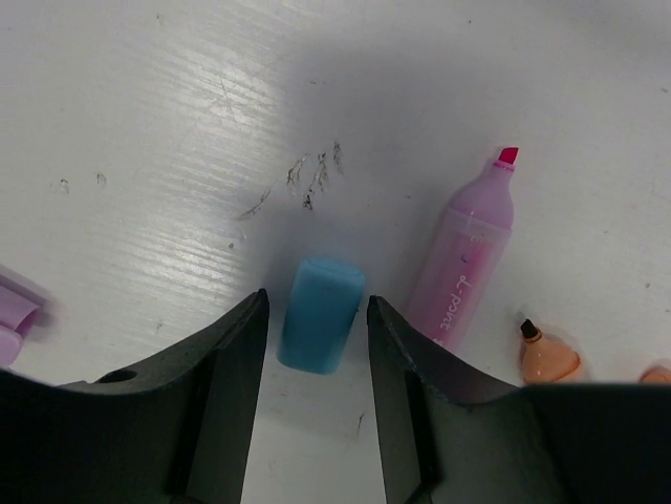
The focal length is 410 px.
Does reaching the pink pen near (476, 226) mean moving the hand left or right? Right.
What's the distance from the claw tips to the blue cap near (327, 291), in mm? Around 10 mm.
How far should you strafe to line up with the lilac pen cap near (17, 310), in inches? 4.1 in left.
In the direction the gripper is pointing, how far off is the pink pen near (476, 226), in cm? Around 1.4 cm.
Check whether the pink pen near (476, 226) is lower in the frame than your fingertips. No.
